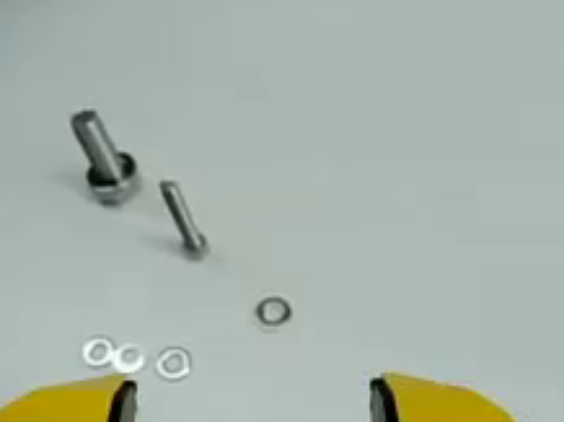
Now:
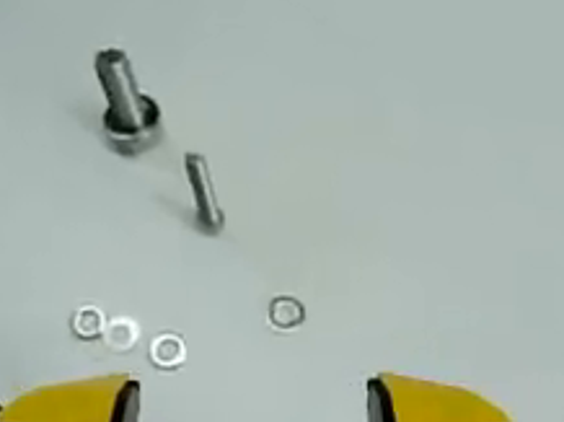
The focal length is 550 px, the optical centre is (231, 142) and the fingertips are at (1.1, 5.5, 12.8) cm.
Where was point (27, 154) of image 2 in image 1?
[21, 219]
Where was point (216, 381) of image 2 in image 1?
[220, 384]
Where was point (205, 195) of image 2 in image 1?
[184, 221]
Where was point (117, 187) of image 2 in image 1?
[105, 234]
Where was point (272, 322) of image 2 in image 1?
[261, 321]
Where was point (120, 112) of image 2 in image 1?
[99, 167]
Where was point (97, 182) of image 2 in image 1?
[84, 232]
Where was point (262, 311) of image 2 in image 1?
[252, 314]
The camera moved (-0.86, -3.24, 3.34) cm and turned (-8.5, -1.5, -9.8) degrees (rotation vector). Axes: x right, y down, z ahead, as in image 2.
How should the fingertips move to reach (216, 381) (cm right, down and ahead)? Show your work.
Match in image 1: (220, 384)
Lens distortion: large, but it has little effect on this depth
Without the rotation = (220, 384) rotated by (8.5, 1.5, 9.8) degrees = (202, 288)
Shift in y = 288 - 381 = -93 px
Pixels from centre = 288 - 142 = 146 px
Depth = (focal length · move down - pixels from centre · move ahead) / shift = (550 · (-3.24) - 146 · 3.34) / (-93) = (-1782 - 487.64) / (-93) = -2269.64 / (-93) = 24.4 cm
Right of the camera ≈ -0.8 cm
Down from the camera ≈ 11.4 cm
Offset = (right, down, depth) - fingertips = (-0.8, 11.4, 24.4) - (1.1, 5.5, 12.8) = (-1.9, 5.9, 11.6) cm
Between the fingers? no
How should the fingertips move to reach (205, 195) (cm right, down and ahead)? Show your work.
Match in image 1: (184, 221)
Lens distortion: small
Without the rotation = (184, 221) rotated by (8.5, 1.5, 9.8) degrees = (193, 131)
Shift in y = 131 - 195 = -64 px
Pixels from centre = 131 - 142 = -11 px
Depth = (focal length · move down - pixels from centre · move ahead) / shift = (550 · (-3.24) - (-11) · 3.34) / (-64) = (-1782 - (-36.74)) / (-64) = -1745.26 / (-64) = 27.3 cm
Right of the camera = (x - centre x) · depth / focal length = (205 - 231) · 27.3 / 550 = -1.3 cm
Down from the camera = (y - centre y) · depth / focal length = (195 - 142) · 27.3 / 550 = 2.6 cm
Offset = (right, down, depth) - fingertips = (-1.3, 2.6, 27.3) - (1.1, 5.5, 12.8) = (-2.4, -2.9, 14.5) cm
Between the fingers? no
